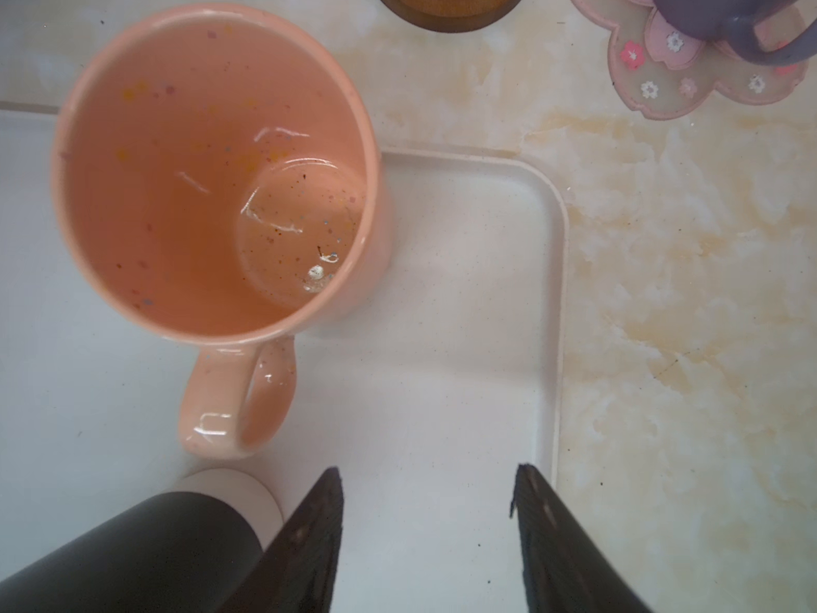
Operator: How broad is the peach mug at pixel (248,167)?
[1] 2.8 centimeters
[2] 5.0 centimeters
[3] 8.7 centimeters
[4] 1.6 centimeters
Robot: 3
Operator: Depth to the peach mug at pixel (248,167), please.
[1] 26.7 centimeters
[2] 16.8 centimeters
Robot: 2
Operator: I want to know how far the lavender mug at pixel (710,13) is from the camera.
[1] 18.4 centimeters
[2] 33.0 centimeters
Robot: 1
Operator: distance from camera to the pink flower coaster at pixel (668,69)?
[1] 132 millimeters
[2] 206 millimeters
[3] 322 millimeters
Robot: 2
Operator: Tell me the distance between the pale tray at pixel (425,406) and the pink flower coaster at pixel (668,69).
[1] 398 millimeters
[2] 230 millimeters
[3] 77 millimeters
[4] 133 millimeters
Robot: 2
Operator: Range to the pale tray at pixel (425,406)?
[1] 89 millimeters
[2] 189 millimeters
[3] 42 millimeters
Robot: 2
